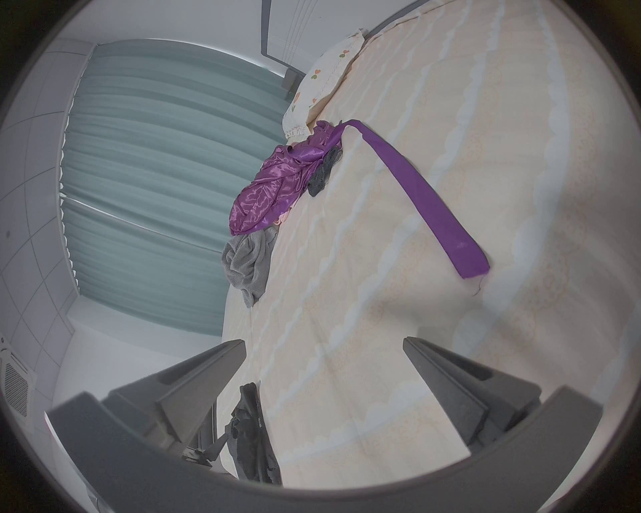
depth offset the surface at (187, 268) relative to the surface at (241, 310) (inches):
39.3
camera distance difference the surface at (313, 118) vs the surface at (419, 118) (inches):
13.8
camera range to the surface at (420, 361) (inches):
2.8
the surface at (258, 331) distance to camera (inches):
14.3
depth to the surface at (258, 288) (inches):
15.3
